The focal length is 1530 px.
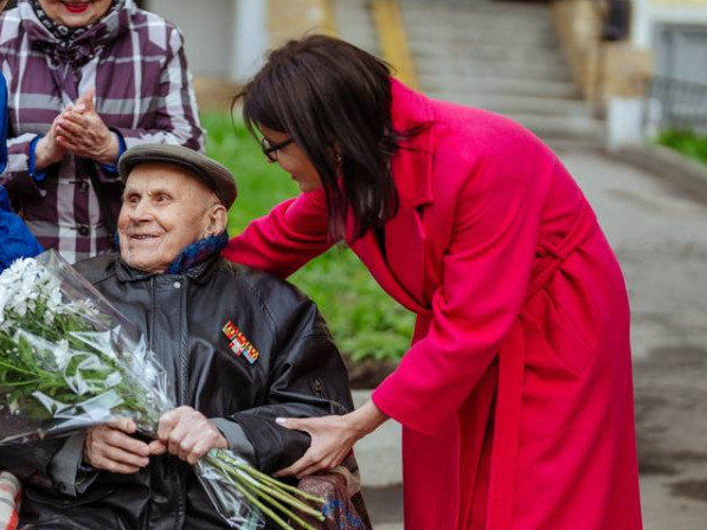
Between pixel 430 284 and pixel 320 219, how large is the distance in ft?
1.48

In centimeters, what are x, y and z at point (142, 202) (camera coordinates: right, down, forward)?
(-50, -15, 365)

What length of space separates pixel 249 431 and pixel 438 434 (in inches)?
16.9

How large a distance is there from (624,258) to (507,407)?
23.0 feet

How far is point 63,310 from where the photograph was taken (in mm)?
3252

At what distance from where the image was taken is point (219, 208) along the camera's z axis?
3742 mm

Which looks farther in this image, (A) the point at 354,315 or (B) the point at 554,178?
(A) the point at 354,315

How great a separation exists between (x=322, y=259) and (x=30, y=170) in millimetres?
4138

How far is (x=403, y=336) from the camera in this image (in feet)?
22.2

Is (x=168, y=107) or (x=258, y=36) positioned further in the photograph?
(x=258, y=36)

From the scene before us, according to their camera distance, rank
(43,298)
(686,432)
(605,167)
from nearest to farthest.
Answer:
1. (43,298)
2. (686,432)
3. (605,167)

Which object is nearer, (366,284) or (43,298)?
(43,298)

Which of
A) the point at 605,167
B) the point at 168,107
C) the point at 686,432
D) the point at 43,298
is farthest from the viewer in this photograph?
the point at 605,167

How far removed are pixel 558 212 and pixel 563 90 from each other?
41.9 feet

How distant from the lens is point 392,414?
10.8ft

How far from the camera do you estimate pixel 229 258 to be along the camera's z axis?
381 centimetres

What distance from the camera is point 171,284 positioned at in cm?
364

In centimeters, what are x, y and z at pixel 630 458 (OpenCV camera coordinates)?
(62, 44, 352)

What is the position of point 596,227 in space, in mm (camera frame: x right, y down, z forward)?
(544, -84, 3494)

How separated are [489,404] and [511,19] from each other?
14.0m

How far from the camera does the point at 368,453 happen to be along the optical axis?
229 inches

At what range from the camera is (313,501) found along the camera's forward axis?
11.2ft

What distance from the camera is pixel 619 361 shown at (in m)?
3.45
